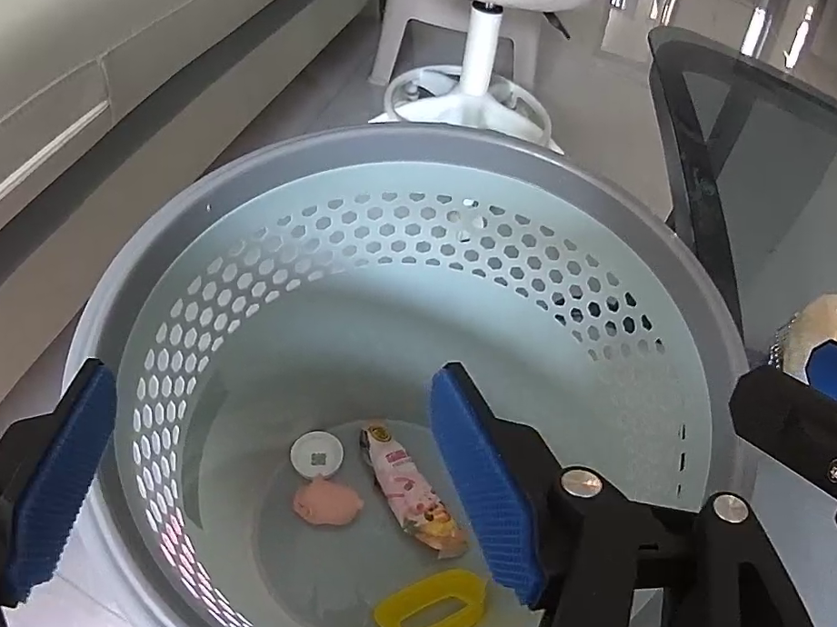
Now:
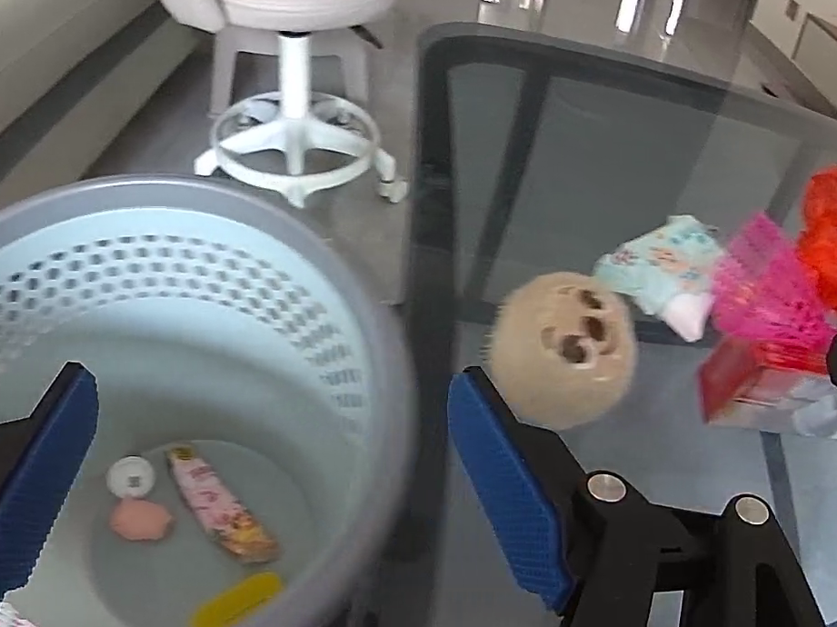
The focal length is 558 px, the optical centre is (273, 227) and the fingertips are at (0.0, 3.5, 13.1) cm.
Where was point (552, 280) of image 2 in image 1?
[834, 301]
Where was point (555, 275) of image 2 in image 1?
[835, 297]
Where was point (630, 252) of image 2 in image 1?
out of view
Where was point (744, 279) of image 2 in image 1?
out of view
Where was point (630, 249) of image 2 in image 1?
out of view
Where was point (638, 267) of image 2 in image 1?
out of view
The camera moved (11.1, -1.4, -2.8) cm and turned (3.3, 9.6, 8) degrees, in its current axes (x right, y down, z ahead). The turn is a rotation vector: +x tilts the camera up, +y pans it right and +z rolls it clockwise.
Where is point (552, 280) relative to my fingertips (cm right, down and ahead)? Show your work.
Same point in image 1: (834, 301)
Lens distortion: too large to triangulate
Depth by eye: about 22.8 cm
Right of the camera: about 12.5 cm
Down from the camera: about 2.4 cm
From the fingertips = (right, down, depth) - fingertips = (12.5, 2.4, 22.8) - (0.0, 3.5, 13.1) = (12.5, -1.1, 9.7) cm
Is that point where the fingertips would close? no
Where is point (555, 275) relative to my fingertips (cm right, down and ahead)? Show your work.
Same point in image 1: (835, 297)
Lens distortion: too large to triangulate
Depth by eye: about 23.0 cm
Right of the camera: about 12.8 cm
Down from the camera: about 2.2 cm
From the fingertips = (right, down, depth) - fingertips = (12.8, 2.2, 23.0) - (0.0, 3.5, 13.1) = (12.8, -1.3, 9.9) cm
Is that point where the fingertips would close? no
